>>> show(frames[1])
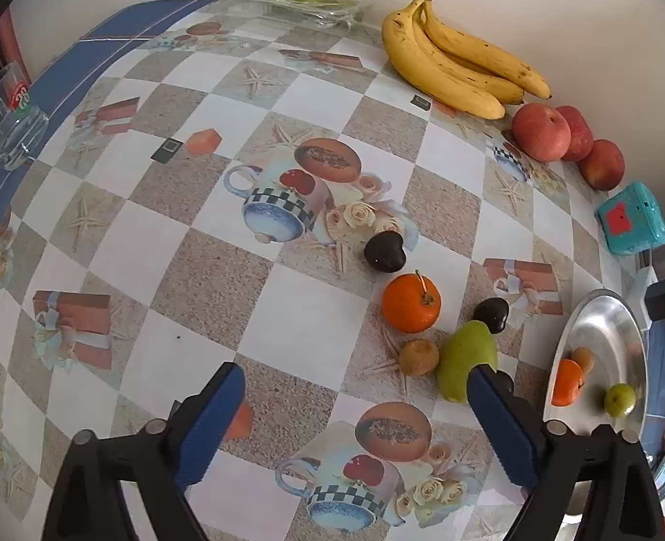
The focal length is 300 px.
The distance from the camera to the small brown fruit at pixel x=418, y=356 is 16.1 centimetres.
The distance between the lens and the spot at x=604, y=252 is 25.6 centimetres.
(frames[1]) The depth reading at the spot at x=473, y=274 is 20.8 centimetres.
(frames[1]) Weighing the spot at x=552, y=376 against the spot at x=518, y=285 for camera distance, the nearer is the spot at x=552, y=376.
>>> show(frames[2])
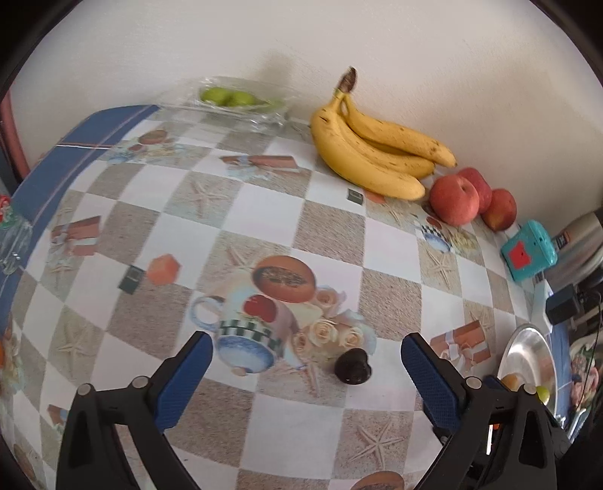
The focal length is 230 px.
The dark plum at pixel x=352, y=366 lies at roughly 14.7 centimetres from the camera.
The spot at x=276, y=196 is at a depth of 22.7 centimetres.
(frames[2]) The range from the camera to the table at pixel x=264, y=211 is 21.5 centimetres.
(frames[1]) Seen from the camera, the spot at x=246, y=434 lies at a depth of 15.1 centimetres.
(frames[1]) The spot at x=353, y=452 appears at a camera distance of 15.7 centimetres.
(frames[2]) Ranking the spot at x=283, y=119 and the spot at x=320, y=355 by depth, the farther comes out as the spot at x=283, y=119.
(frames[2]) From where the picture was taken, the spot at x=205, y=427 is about 12.1 centimetres away.
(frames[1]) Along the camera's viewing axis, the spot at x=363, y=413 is 16.6 centimetres out.
